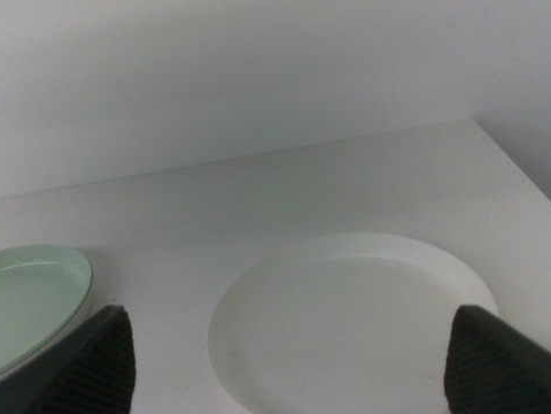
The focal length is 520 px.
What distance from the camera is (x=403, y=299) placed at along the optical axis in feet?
1.19

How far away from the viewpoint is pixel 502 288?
0.36m

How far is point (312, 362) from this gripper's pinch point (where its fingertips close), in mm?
220

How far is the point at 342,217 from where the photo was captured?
0.48 meters

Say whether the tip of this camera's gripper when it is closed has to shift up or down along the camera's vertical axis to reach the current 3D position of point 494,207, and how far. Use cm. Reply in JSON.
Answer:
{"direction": "up", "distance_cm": 3.2}

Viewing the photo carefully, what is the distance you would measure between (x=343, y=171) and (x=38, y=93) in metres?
0.36

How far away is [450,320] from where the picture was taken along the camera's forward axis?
340 mm

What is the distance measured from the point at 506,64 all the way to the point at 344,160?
0.691 feet

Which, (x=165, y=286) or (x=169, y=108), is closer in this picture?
(x=165, y=286)

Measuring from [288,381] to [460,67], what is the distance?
432 millimetres

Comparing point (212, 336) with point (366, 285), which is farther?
point (366, 285)

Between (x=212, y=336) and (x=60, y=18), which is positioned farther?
(x=60, y=18)

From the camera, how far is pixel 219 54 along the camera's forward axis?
58.0 centimetres

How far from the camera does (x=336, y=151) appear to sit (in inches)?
24.05

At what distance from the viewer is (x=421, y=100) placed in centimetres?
61.4

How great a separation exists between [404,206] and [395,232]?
1.78 inches

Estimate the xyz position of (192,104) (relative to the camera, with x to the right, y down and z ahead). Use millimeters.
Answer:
(-98, -121, 607)

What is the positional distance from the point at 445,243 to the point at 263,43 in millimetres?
302

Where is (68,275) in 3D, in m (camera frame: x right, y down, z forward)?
(-0.188, 0.062, 0.464)

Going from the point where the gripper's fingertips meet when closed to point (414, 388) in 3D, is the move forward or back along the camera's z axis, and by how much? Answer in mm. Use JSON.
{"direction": "forward", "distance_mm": 180}

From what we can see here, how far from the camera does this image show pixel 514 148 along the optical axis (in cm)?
64.6

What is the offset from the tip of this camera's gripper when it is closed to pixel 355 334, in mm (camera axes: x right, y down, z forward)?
(50, 51, 225)

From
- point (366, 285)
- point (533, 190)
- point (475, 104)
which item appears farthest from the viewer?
point (475, 104)

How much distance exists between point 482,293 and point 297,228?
182 millimetres

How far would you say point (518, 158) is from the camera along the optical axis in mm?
652

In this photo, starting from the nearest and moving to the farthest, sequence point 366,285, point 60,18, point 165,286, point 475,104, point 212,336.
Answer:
point 212,336 → point 366,285 → point 165,286 → point 60,18 → point 475,104

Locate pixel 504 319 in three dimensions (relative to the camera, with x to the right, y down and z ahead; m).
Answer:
(0.145, 0.071, 0.336)
